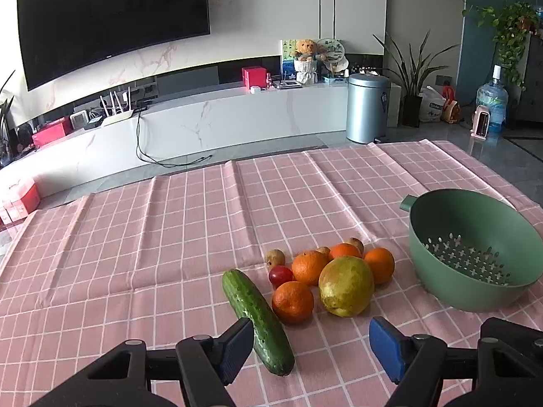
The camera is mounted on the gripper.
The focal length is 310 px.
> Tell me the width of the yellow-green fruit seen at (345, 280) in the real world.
59 millimeters
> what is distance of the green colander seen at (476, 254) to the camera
432 millimeters
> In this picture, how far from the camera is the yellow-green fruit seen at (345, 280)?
321 millimeters
